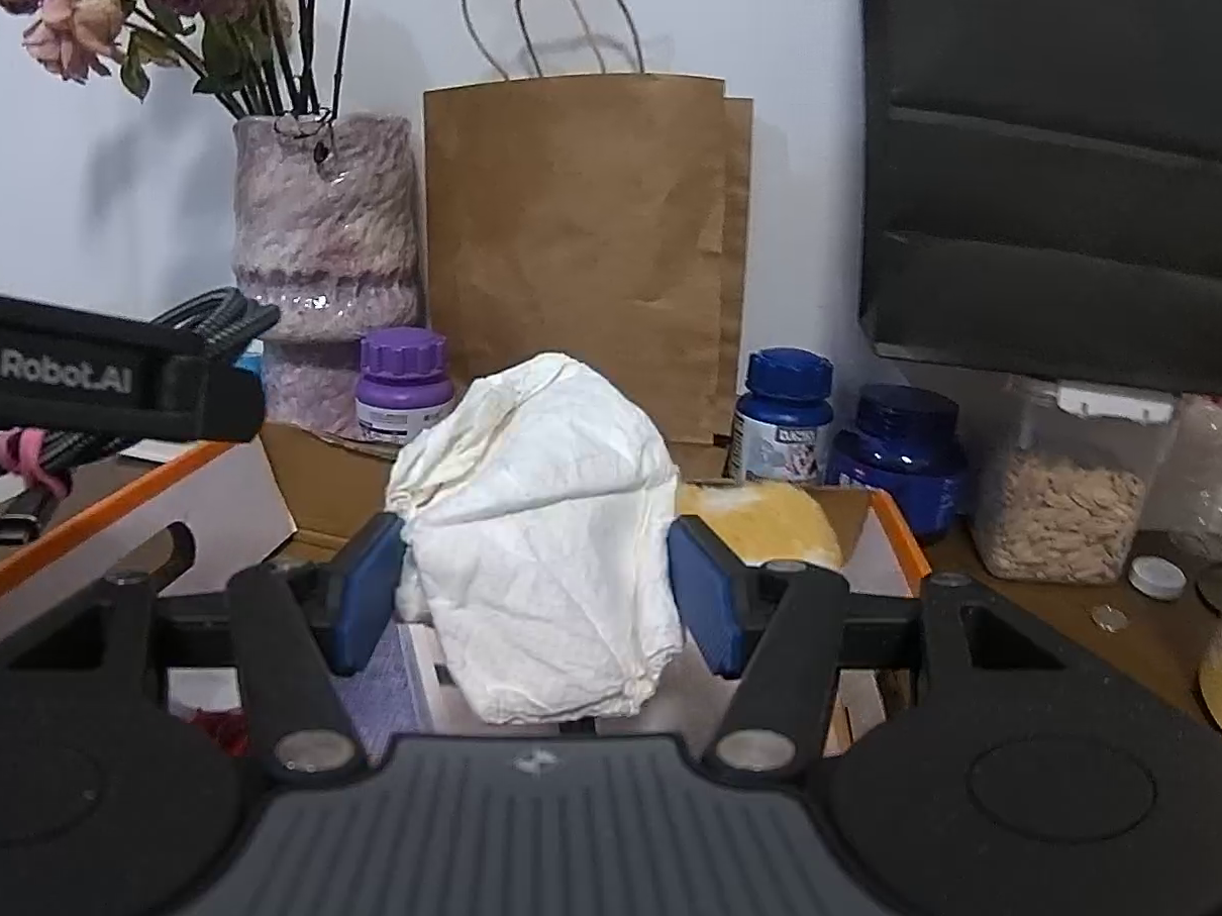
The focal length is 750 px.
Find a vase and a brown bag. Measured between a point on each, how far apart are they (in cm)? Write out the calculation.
Vase: pixel (325, 196), depth ≈ 44.8 cm
Brown bag: pixel (589, 205), depth ≈ 43.4 cm
Difference in the image plane ≈ 16.2 cm
Depth difference = 44.8 − 43.4 = 1.4 cm
Straight-line distance = √(difference in the image plane² + depth difference²) = √(16.2² + 1.4²) = 16.3 cm
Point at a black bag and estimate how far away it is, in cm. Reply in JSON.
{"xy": [1078, 210], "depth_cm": 30.3}
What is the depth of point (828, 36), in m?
0.430
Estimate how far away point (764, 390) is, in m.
0.439
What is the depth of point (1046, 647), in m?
0.066
